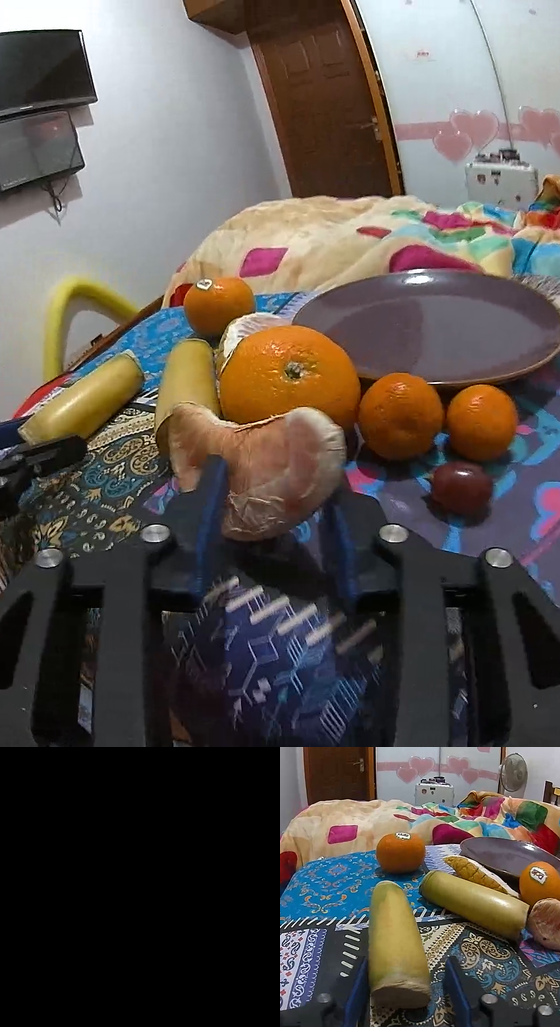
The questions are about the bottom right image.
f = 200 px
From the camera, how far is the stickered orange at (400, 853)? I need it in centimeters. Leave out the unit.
23.4
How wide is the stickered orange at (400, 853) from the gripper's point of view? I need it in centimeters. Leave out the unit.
6.4
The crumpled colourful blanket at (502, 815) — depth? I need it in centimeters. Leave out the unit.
77.2
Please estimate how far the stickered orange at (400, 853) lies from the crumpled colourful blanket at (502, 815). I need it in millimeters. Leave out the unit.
808
